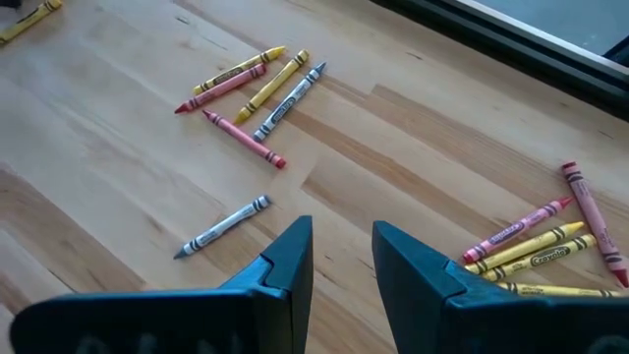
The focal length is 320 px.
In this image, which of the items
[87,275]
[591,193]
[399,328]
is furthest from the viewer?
[87,275]

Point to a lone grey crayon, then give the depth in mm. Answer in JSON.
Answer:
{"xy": [223, 226], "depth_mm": 259}

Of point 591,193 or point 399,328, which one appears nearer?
point 399,328

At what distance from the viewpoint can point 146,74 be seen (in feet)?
1.01

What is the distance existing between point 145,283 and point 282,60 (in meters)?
0.23

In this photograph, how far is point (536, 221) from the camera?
0.23m

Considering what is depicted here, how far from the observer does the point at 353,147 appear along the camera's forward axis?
0.880 feet

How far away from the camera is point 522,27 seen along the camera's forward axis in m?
0.26

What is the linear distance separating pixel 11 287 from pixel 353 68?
0.35 meters

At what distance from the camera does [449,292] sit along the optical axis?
0.06 metres

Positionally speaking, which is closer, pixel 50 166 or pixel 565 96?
pixel 565 96

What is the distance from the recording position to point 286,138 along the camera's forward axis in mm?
277

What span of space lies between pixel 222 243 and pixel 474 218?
0.20m

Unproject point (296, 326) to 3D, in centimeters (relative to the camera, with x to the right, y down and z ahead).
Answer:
(-0.5, 3.3, 6.9)

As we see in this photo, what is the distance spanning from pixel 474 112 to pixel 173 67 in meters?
0.28

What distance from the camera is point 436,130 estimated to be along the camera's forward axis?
0.866 ft

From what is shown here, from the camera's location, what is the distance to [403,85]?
0.28 m

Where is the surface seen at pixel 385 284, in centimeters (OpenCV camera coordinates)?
(1.9, 3.1, 9.2)
